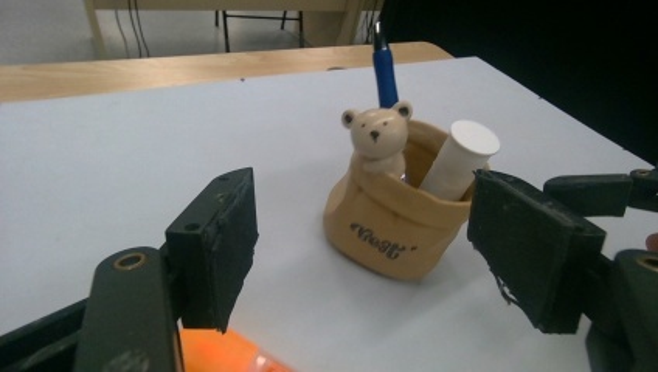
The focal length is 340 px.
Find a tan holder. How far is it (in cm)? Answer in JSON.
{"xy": [391, 225], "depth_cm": 18.4}
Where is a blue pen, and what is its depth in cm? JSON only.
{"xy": [382, 58], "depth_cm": 19.1}
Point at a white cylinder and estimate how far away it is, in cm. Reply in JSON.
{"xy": [472, 144], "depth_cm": 17.0}
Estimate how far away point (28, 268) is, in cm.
17.9
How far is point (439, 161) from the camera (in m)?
0.182
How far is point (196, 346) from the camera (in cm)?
15.1
